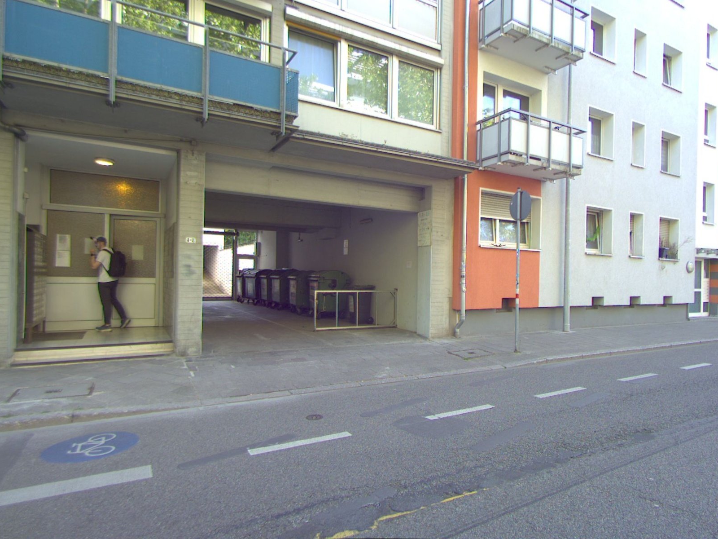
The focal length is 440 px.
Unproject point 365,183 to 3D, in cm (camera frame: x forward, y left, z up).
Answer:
(988, -16, 184)

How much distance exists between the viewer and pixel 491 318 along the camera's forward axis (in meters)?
10.9

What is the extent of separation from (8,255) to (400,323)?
25.7ft

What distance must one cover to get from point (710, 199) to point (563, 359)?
41.9 ft

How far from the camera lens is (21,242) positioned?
7.32m

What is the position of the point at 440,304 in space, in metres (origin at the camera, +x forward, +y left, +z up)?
(10.12, -1.89, -0.78)

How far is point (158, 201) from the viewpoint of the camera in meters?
9.69

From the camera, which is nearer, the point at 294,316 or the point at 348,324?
the point at 348,324

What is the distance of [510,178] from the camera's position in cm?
1095

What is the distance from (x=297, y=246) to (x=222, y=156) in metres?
9.81

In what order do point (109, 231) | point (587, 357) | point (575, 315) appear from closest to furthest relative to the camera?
point (587, 357) → point (109, 231) → point (575, 315)

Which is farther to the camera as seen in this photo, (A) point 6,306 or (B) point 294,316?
(B) point 294,316

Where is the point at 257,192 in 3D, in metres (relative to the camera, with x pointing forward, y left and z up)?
(8.79, 1.98, 1.45)

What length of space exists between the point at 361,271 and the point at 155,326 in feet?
19.0

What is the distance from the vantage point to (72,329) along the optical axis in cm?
879

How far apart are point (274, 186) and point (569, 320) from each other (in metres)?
8.93

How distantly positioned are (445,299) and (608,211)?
6478 mm

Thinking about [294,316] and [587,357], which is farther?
[294,316]

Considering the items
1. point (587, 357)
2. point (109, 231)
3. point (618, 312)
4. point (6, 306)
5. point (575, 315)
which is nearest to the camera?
point (6, 306)

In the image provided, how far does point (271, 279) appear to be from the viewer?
16.7 metres

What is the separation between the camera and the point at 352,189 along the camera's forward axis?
970 centimetres

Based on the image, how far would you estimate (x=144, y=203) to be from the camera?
9609 millimetres

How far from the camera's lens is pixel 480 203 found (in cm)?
1090
